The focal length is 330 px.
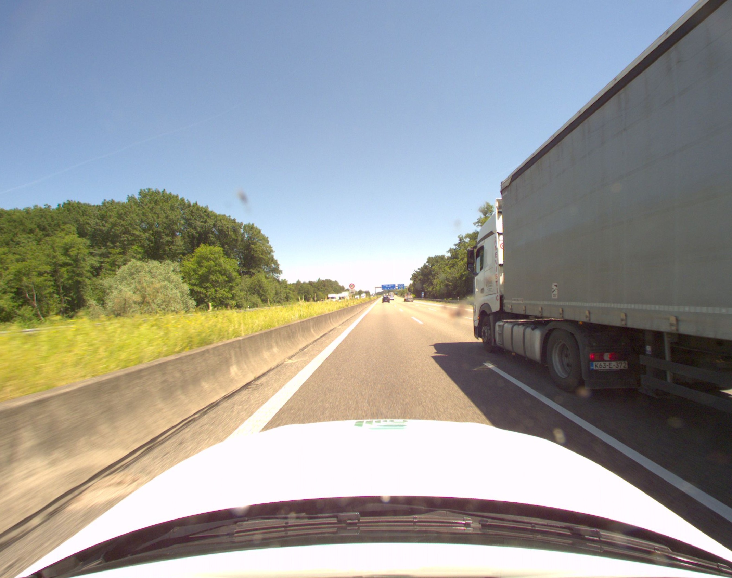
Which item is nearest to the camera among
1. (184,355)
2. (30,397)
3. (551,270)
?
(30,397)

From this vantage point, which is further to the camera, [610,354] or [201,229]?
[201,229]

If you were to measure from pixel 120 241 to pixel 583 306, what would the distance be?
80.0 meters

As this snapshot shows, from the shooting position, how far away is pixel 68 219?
235 feet

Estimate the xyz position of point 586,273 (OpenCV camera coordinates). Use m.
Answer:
(3.06, -0.21, 4.48)

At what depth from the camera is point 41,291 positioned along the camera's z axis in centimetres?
4799

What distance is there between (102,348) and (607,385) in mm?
6551

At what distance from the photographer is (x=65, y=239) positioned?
57.0m

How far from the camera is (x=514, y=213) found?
23.7 ft

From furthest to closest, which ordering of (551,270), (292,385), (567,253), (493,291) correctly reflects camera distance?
(493,291)
(292,385)
(551,270)
(567,253)

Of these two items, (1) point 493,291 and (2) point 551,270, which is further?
(1) point 493,291

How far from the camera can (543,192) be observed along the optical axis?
563 cm

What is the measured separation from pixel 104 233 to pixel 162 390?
8292cm

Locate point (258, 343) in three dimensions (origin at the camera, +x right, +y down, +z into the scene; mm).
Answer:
(-2259, 1164, 7134)

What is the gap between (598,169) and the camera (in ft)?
13.8

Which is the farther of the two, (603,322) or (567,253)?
(567,253)

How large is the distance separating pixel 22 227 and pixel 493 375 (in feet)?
292

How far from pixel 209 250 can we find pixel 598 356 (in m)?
64.4

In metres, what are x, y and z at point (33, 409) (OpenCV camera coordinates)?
(-2.49, 0.90, 2.57)

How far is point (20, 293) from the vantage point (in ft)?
190

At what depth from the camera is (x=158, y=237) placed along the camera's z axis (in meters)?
69.4

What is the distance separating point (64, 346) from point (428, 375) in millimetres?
5516

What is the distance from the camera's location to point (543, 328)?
5.94 meters
